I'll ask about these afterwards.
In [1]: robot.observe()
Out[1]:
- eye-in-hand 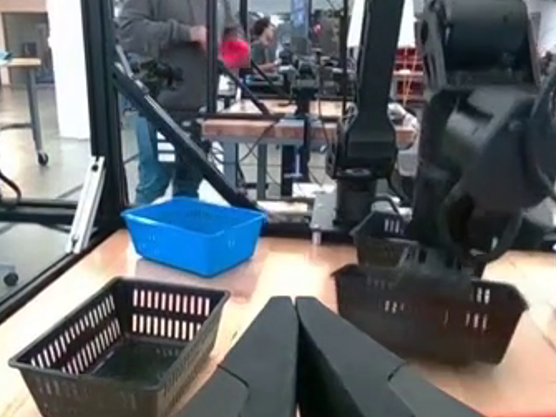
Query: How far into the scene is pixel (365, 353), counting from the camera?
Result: 7.7 centimetres
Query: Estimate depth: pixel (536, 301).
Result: 59.4 centimetres
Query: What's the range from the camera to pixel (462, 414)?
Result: 6.2 centimetres
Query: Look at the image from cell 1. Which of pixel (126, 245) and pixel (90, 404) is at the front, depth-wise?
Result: pixel (90, 404)
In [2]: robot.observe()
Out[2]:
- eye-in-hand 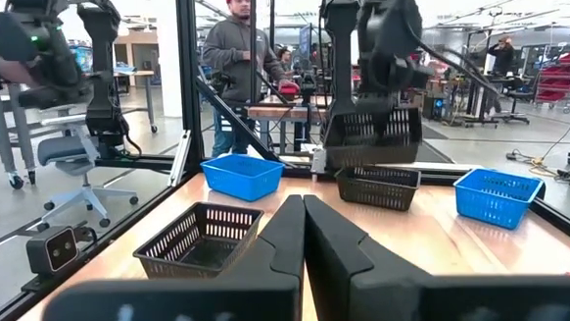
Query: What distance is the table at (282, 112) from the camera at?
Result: 220.9 centimetres
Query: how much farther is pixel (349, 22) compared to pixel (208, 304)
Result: 64.0 centimetres
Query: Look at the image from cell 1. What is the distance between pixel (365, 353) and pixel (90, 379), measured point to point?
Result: 31.6 centimetres
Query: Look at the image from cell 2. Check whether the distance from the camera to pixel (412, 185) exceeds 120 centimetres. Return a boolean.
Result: false
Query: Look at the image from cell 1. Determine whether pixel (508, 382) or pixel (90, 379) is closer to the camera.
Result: pixel (90, 379)
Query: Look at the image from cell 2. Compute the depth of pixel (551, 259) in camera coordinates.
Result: 46.0 centimetres
